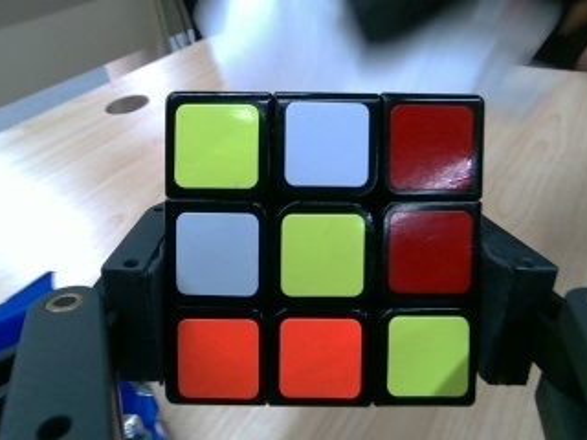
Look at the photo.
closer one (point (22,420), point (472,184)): point (22,420)
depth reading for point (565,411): 6.6 cm
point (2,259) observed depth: 25.2 cm
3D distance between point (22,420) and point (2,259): 26.5 cm
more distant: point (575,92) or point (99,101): point (99,101)
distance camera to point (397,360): 8.0 cm
